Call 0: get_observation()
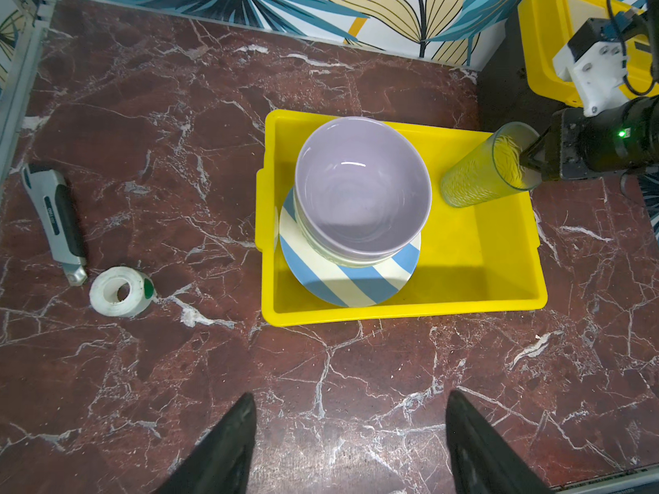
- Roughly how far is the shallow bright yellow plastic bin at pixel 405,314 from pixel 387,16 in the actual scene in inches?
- 19.8 inches
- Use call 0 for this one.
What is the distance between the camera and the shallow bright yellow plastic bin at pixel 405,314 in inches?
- I'd estimate 12.2 inches.
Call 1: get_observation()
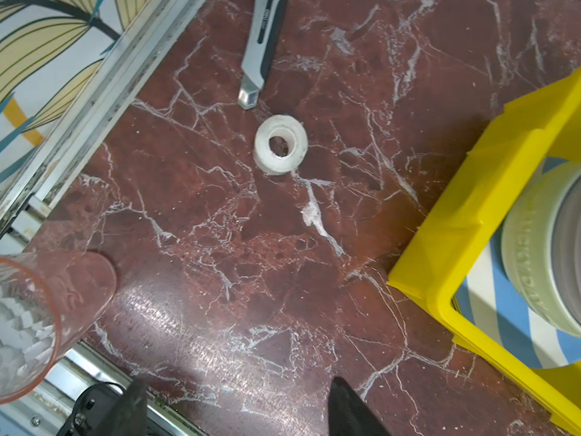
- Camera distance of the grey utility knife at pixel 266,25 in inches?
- Roughly 12.3 inches.
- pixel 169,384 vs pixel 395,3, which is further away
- The more distant is pixel 395,3.
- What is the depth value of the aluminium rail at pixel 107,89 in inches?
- The camera is 12.7 inches from the aluminium rail at pixel 107,89.
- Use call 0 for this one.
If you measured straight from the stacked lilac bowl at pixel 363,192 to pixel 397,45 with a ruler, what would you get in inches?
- ~15.0 inches
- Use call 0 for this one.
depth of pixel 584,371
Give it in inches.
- Close to 17.1 inches.
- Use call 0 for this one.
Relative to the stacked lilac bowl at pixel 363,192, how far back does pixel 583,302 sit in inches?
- Around 4.4 inches deeper.
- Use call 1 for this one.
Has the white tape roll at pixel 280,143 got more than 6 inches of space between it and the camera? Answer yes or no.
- yes
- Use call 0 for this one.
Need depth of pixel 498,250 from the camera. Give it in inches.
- Maybe 16.5 inches.
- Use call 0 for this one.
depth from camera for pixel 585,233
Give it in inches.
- Roughly 19.9 inches.
